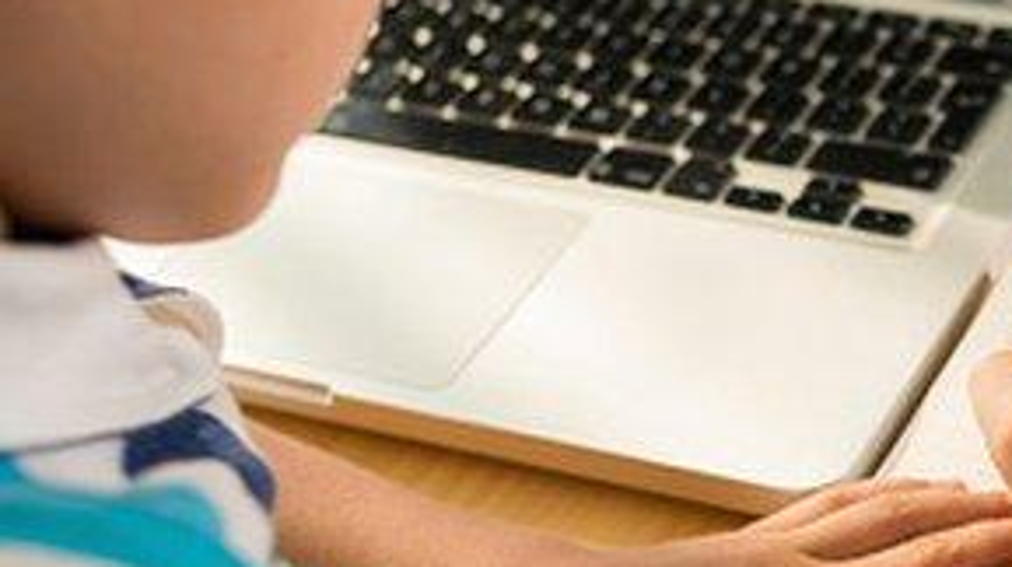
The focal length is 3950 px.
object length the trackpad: 0.113 m
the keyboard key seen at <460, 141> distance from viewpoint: 1.124 m
